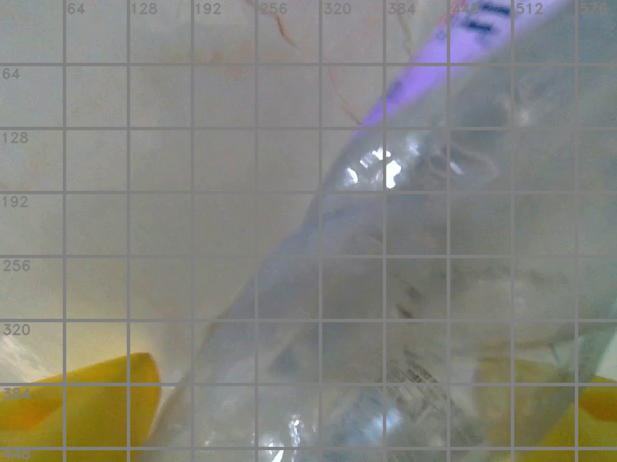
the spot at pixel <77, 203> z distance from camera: 3.1 inches
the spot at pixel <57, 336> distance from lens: 3.5 inches
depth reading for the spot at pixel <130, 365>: 3.3 inches
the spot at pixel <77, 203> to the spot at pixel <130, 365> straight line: 1.5 inches
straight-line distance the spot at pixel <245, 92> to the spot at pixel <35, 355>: 3.1 inches
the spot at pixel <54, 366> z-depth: 3.6 inches
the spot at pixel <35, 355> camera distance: 3.5 inches
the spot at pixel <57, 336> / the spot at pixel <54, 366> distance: 0.3 inches
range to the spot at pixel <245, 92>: 3.1 inches
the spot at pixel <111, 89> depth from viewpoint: 2.9 inches
